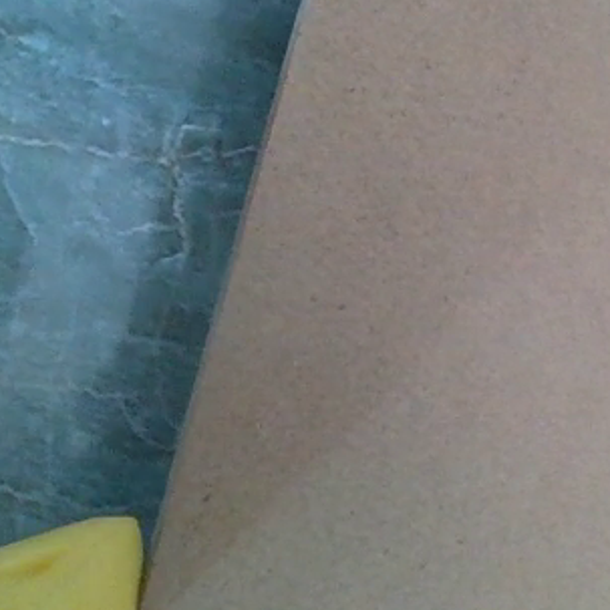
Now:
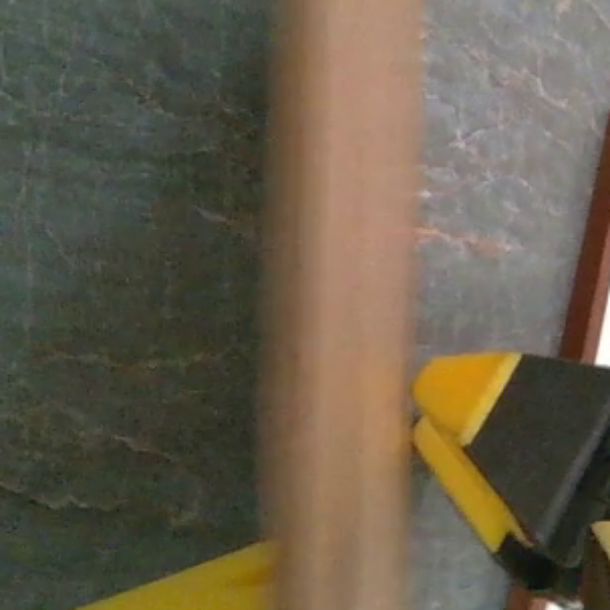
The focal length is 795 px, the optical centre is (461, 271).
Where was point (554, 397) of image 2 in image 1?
moved
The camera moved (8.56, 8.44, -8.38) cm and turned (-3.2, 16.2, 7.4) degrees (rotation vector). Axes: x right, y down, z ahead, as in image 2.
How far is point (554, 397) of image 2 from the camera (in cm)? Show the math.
Match in image 1: it moved, so can't triangulate
Estimated depth: about 24.6 cm
